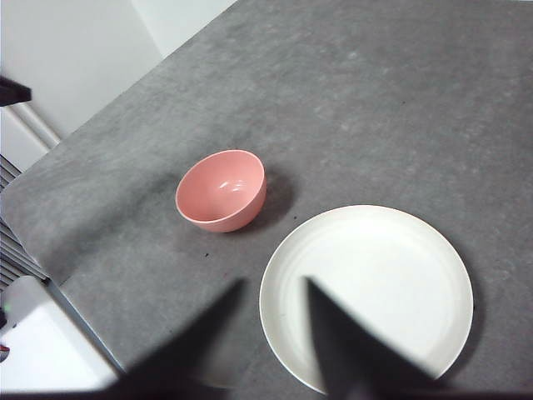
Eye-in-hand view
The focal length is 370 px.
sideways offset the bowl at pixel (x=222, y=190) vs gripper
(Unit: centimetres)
7.2 centimetres to the left

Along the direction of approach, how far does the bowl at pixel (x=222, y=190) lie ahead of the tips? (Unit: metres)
around 0.394 metres

